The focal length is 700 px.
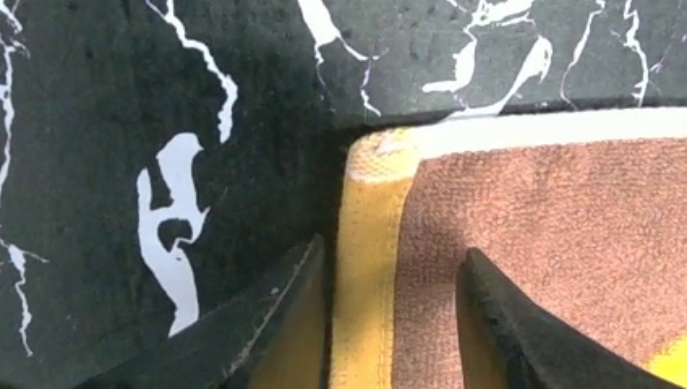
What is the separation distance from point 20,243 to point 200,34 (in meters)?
0.054

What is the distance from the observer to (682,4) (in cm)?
14.1

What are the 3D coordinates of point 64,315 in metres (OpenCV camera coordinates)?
(-0.057, 0.025, 0.148)

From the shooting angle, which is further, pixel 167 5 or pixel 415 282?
pixel 415 282

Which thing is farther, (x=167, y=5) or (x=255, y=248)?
(x=255, y=248)

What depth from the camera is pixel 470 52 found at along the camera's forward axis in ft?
0.455

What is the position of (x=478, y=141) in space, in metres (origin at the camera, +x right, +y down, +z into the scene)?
(0.029, -0.011, 0.146)

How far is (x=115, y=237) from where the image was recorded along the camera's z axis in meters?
0.143

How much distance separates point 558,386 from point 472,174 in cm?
7.8

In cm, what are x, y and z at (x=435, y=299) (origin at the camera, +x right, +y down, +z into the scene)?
(2.1, 2.4, 15.9)

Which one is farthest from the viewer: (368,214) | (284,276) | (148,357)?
(368,214)

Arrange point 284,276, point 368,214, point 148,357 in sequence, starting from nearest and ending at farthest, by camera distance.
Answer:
point 148,357, point 284,276, point 368,214

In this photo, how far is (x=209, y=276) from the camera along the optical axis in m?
0.149

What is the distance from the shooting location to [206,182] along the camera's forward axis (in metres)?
0.141

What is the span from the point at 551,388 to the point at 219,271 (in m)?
0.089

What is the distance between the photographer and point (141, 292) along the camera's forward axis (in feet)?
0.487

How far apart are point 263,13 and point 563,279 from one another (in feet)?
0.300

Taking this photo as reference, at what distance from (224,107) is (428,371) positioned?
3.12 inches

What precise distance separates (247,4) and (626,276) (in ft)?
0.356

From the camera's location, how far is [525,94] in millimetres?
144

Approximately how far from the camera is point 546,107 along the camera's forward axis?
14.6 centimetres

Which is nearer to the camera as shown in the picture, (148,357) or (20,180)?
(148,357)

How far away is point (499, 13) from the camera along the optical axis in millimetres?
137
